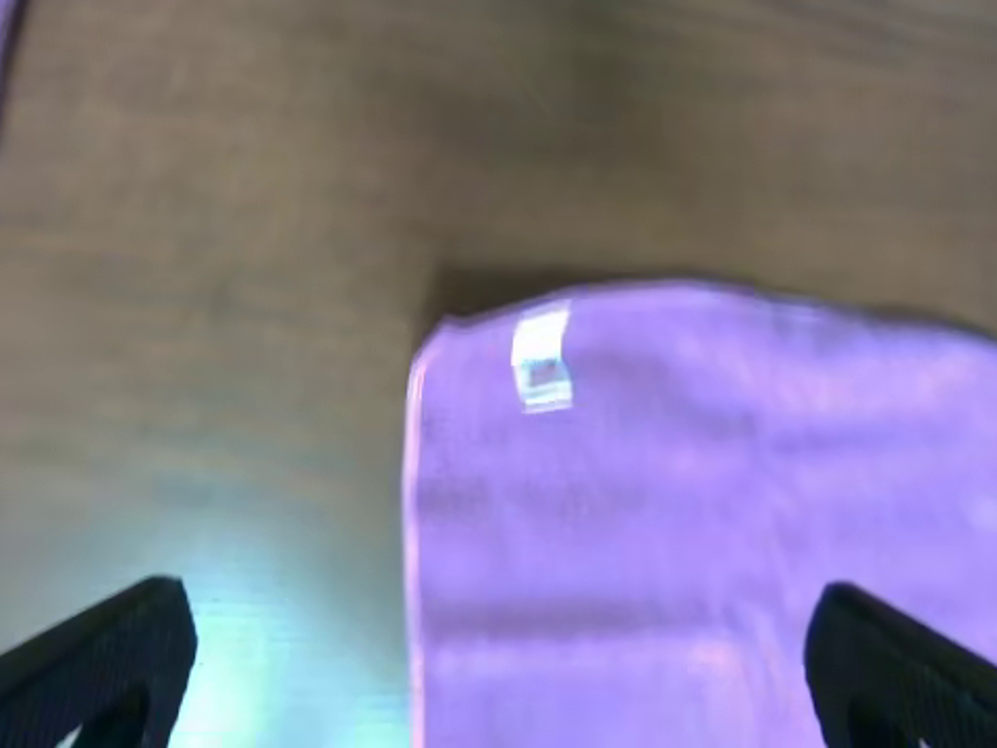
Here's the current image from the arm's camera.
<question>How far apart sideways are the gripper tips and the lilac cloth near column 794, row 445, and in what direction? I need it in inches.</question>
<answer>right 4.9</answer>
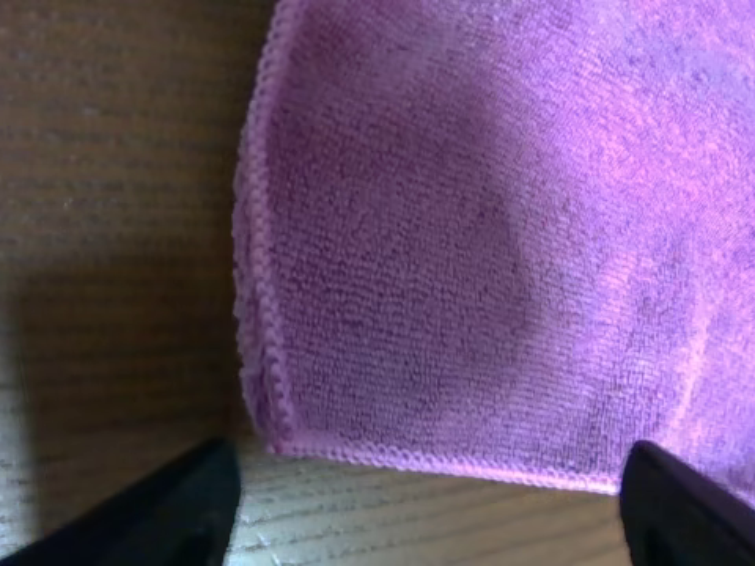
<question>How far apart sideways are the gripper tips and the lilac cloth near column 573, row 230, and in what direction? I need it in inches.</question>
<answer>right 1.5</answer>
